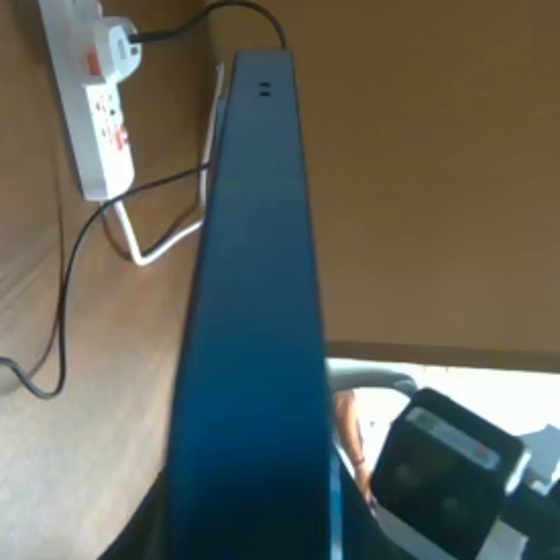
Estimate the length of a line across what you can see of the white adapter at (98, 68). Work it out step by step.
Actual span ≈ 6.8 cm
Edges: (55, 78), (138, 60)
Apparent span = √((138 - 55)² + (78 - 60)²) = 85 px
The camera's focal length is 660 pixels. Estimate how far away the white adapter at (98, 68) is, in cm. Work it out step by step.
Depth = focal length · actual span / apparent span = 660 · 6.8 / 85 = 52.8 cm
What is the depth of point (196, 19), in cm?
84.2
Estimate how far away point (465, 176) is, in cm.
89.0
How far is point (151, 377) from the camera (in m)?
0.690
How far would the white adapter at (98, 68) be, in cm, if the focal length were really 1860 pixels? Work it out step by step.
Depth = focal length · actual span / apparent span = 1860 · 6.8 / 85 = 148.8 cm
